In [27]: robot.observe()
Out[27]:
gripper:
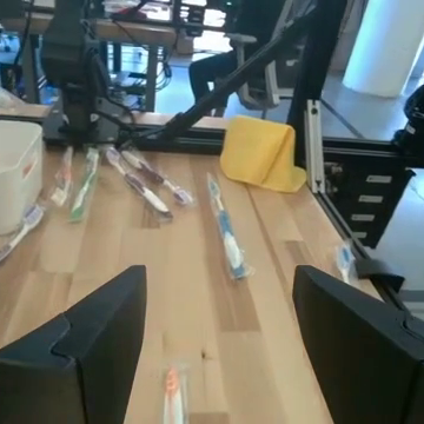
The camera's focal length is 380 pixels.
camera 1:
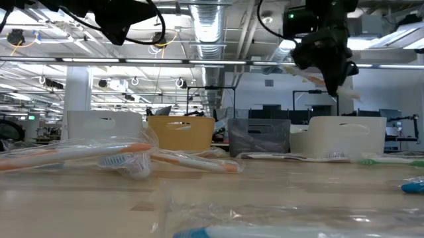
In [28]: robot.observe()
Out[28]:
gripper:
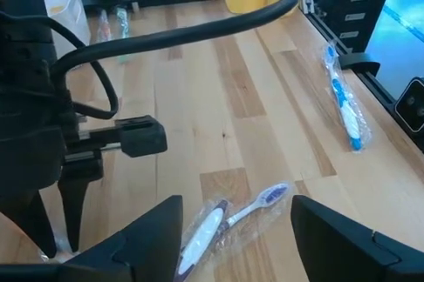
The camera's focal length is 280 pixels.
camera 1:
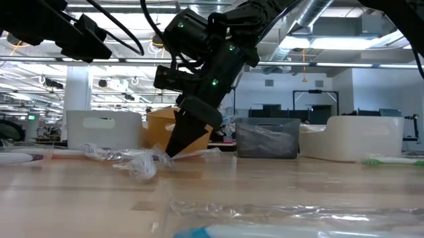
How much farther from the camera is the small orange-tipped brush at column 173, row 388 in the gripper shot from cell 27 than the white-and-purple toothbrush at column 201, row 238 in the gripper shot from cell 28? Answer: 65 millimetres
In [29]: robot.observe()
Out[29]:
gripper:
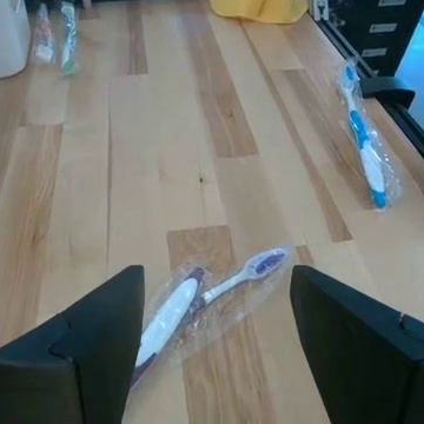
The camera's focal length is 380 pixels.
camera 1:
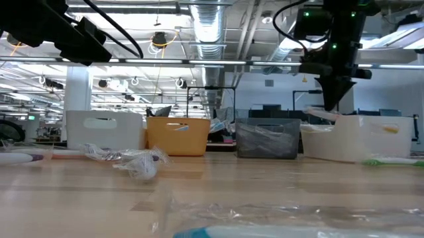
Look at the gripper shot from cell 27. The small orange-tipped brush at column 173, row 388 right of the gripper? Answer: No
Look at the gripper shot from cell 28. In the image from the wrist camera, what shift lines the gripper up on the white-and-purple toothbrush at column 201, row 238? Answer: Left: 23 millimetres, down: 82 millimetres
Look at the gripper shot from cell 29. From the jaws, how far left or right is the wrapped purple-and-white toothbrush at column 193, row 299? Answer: Left: 8 millimetres
